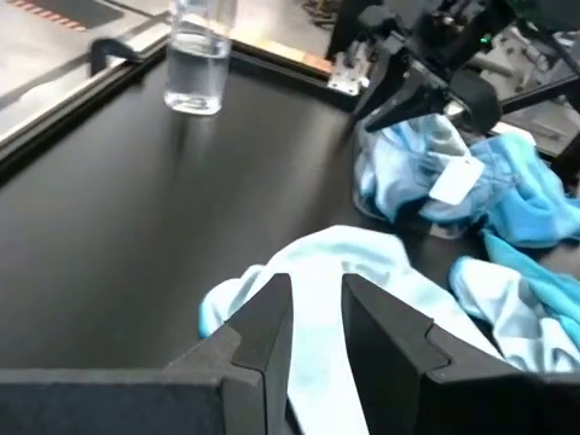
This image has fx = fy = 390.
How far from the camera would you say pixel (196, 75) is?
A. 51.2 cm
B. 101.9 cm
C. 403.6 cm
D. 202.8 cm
A.
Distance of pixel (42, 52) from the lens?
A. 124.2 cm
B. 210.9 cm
B.
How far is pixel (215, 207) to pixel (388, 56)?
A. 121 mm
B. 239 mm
B.
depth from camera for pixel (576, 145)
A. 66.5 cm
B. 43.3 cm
A.
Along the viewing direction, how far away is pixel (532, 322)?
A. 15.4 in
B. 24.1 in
A.
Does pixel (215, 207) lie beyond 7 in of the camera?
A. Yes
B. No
A.
